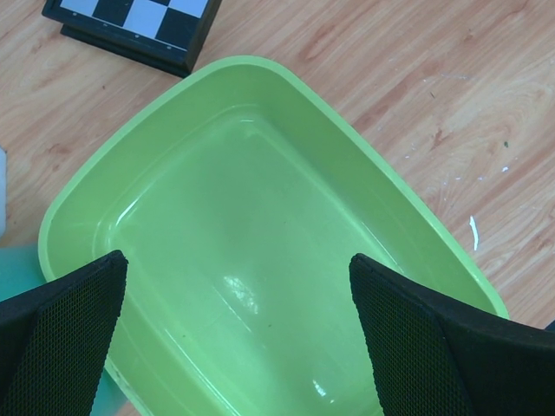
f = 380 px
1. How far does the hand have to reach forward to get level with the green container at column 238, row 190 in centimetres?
Only counting the approach direction, the green container at column 238, row 190 is forward of the fingertip plane by 18.6 cm.
